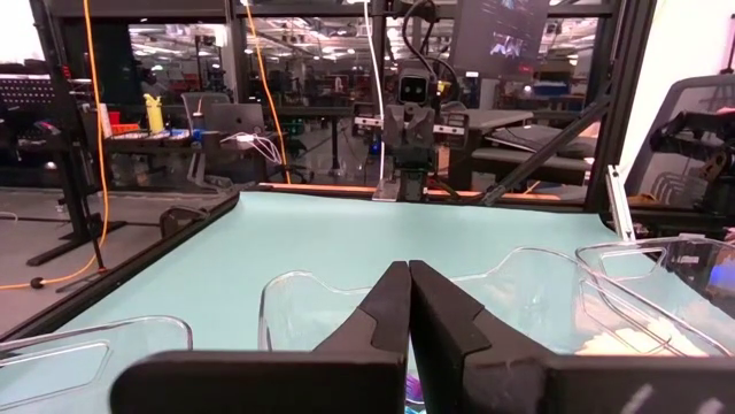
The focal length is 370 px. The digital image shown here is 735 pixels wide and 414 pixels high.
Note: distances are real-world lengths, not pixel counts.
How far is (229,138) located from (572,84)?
3115 millimetres

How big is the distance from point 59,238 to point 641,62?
3.55m

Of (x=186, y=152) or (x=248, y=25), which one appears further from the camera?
(x=248, y=25)

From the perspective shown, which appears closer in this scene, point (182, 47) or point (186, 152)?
point (186, 152)

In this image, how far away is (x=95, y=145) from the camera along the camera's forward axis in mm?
2098

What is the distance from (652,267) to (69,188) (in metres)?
3.17

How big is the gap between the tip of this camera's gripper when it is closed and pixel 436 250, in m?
0.48

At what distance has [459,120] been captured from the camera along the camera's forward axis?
58.0cm

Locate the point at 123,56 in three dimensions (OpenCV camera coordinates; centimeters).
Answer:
(-248.7, -154.6, 369.8)

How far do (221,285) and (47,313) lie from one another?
172 mm

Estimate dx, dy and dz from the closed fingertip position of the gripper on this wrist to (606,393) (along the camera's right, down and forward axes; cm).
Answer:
(1.3, -0.1, -7.4)

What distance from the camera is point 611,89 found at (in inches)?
25.67

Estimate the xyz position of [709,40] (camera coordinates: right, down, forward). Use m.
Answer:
(1.094, -0.549, 1.192)

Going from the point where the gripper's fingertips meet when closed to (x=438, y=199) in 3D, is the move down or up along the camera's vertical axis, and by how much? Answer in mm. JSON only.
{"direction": "up", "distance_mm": 43}

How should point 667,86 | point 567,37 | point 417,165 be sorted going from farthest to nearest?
point 567,37 > point 667,86 > point 417,165

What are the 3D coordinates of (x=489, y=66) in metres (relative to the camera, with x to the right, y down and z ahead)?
(0.374, -0.454, 1.162)

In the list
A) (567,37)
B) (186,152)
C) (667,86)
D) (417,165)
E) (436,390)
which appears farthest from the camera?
(567,37)

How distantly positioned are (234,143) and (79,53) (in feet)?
8.71

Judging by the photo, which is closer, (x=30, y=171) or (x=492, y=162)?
(x=492, y=162)

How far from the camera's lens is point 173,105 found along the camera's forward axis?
2808 millimetres

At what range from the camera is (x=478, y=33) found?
1.07 meters

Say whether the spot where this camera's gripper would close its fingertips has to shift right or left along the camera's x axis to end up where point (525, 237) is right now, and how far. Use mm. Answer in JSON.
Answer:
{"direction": "right", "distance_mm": 256}

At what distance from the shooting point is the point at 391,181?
86.5 cm

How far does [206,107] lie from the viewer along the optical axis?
96.64 inches

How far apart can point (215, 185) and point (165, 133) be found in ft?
2.78

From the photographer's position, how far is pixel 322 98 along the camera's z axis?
381.0 centimetres

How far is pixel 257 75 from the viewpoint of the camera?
3744 millimetres
